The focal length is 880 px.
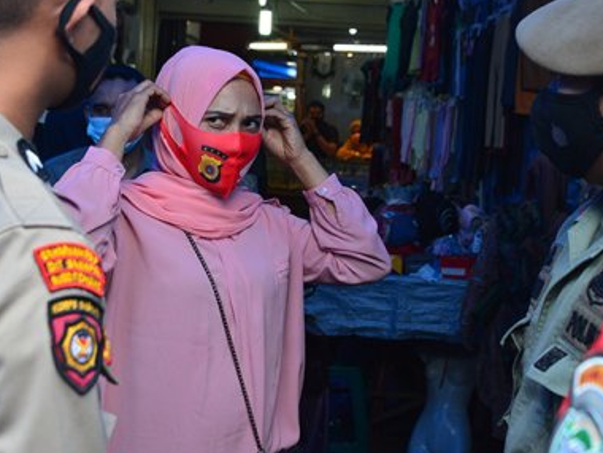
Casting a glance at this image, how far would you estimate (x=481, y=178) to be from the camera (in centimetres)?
653

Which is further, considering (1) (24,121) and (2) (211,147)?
(2) (211,147)

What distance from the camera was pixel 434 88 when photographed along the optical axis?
7571mm

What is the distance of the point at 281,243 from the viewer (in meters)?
2.56

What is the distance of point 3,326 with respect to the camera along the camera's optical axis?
117 cm

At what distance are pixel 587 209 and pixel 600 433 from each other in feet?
4.39

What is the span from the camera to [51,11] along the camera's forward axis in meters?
1.40

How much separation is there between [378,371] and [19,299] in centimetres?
487

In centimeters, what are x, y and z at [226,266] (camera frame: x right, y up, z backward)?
(-20, -11, -235)

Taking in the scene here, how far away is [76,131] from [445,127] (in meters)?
3.22

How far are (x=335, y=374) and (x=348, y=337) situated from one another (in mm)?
432

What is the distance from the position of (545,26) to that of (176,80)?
107 cm

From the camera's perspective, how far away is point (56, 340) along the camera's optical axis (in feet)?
3.92

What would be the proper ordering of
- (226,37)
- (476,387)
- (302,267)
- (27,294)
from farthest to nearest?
(226,37) > (476,387) > (302,267) > (27,294)

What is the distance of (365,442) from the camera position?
546 centimetres

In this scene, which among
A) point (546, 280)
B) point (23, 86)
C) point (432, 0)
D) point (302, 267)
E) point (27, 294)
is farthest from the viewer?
point (432, 0)

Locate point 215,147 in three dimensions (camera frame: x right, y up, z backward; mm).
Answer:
(-240, 221, -2452)

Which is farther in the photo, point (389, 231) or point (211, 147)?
point (389, 231)

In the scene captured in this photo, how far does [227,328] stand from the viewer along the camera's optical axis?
2.28 m

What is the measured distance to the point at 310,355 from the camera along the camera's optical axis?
539 centimetres

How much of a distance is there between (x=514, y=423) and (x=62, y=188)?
1.25m

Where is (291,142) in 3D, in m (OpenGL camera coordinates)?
(-0.03, 0.26, -2.74)

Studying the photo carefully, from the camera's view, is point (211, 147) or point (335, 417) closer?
point (211, 147)
